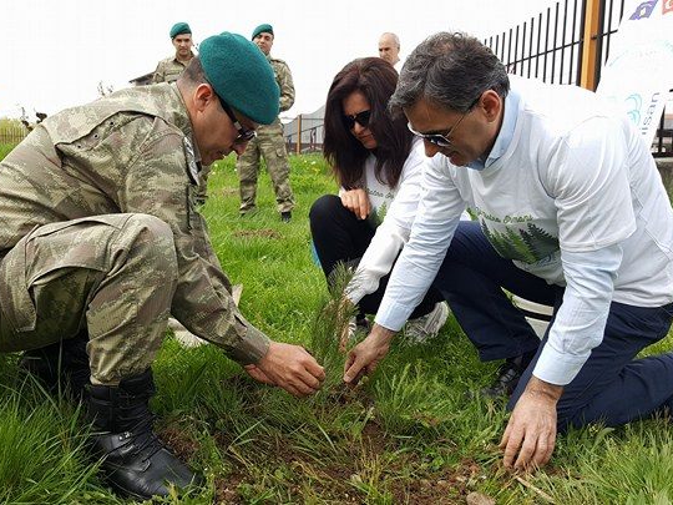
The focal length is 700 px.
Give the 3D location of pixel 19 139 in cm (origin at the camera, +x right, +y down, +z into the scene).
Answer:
(-857, -307, 1861)

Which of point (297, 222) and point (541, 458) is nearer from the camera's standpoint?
point (541, 458)

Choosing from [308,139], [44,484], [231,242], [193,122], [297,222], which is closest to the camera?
[44,484]

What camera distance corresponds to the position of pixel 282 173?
684cm

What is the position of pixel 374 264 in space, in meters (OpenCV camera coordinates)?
(0.15, 0.05, 2.75)

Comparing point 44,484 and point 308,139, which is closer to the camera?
point 44,484

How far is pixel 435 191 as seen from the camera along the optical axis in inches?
94.3

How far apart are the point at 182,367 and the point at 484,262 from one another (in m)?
1.16

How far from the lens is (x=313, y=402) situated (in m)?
2.15

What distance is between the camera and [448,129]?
6.19ft

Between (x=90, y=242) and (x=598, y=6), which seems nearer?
(x=90, y=242)

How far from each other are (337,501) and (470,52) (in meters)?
1.20

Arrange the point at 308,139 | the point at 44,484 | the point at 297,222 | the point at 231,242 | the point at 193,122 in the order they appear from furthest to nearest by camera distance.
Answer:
the point at 308,139 > the point at 297,222 > the point at 231,242 > the point at 193,122 > the point at 44,484

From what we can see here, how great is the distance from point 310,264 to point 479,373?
2.01 meters

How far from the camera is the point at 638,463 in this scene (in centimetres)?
181

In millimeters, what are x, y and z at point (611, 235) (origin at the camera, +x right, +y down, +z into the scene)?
(725, -46, 1866)

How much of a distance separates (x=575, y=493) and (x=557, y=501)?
5 centimetres

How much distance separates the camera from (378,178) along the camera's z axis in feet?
10.4

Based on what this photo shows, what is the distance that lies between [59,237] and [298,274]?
2513mm

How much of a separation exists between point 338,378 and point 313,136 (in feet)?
96.9

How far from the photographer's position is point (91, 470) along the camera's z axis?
1764 millimetres

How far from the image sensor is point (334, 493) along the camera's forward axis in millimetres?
1826

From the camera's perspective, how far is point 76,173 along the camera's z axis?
1877 millimetres
